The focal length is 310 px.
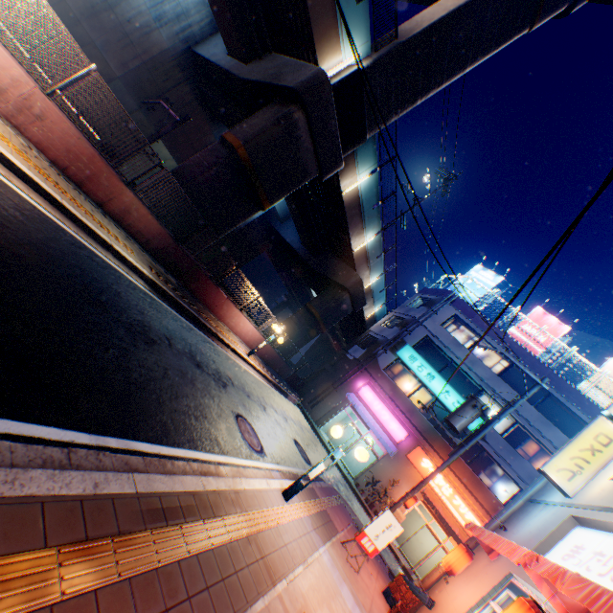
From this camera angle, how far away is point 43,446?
2.86 metres

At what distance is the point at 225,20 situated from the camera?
12.8m

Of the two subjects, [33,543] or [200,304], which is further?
[200,304]

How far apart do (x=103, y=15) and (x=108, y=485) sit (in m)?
19.9

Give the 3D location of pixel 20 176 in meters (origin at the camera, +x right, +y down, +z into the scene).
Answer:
(-5.58, -2.53, 5.98)

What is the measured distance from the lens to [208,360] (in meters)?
9.57

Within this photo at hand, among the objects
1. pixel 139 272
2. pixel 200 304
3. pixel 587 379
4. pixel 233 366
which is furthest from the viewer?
pixel 587 379

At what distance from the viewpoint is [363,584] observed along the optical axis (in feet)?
26.6

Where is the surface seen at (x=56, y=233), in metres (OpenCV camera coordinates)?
(-4.86, -1.43, 5.97)

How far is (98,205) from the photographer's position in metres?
8.80

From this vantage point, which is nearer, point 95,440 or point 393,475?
point 95,440

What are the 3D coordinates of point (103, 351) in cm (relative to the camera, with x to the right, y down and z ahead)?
(-316, 70, 479)

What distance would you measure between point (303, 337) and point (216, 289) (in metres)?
11.8

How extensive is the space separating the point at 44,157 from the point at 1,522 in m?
8.53

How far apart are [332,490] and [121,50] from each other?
2261 cm

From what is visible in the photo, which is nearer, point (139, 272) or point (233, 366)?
point (139, 272)

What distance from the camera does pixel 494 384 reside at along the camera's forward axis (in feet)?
72.0

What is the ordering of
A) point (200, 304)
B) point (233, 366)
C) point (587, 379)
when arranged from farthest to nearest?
point (587, 379), point (200, 304), point (233, 366)

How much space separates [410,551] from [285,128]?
88.0ft

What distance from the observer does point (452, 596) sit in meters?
8.65

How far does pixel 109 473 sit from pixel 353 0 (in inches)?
608

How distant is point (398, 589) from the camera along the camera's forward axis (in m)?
9.12

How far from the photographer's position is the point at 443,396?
22297 millimetres
